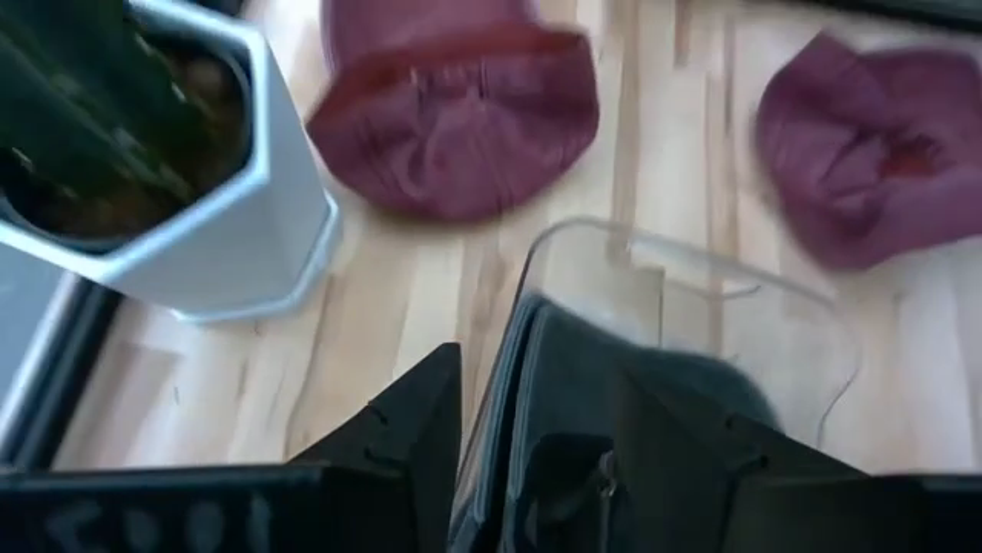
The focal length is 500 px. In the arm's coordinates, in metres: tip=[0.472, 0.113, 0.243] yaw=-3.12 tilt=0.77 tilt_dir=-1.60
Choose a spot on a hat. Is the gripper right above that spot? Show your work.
Hat: pixel (675, 390)
Going straight down, the gripper lands at: (501, 443)
Offset right in the image ≈ 0.020 m
Offset up in the image ≈ -0.009 m (measured parallel to the ground, though from here the point appears above the landing spot)
Image right, in the arm's axes = (cos(yaw), sin(yaw)) = (cos(-3.12), sin(-3.12)) = (-1.000, -0.022)
Image up, in the arm's axes = (-sin(yaw), cos(yaw)) = (0.022, -1.000)
Move = offset right × image right + offset up × image up = 0.020 × (-1.000, -0.022) + (-0.009) × (0.022, -1.000) = (-0.020, 0.009) m
New position = tip + move = (0.472, 0.113) + (-0.020, 0.009) = (0.452, 0.122) m
Length of the move = √((-0.020)² + 0.009²) = 0.022 m
Lined up (within 0.02 m)? 0.022 ≥ 0.02, so no
